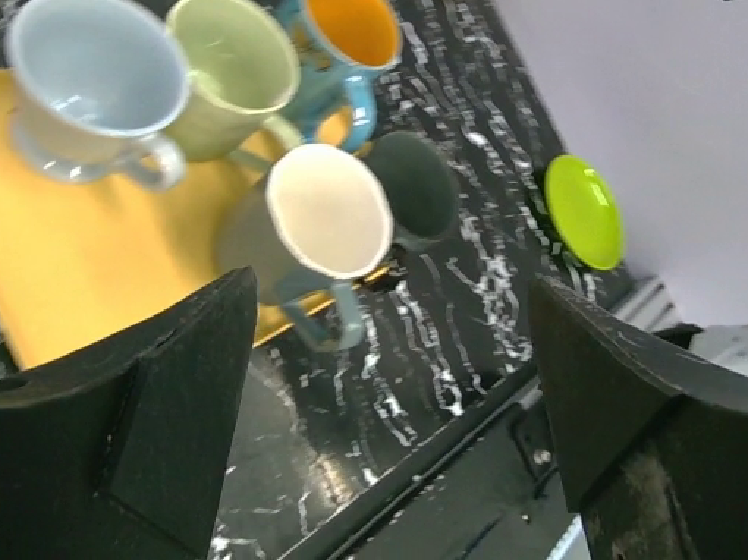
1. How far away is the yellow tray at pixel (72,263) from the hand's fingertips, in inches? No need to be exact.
11 in
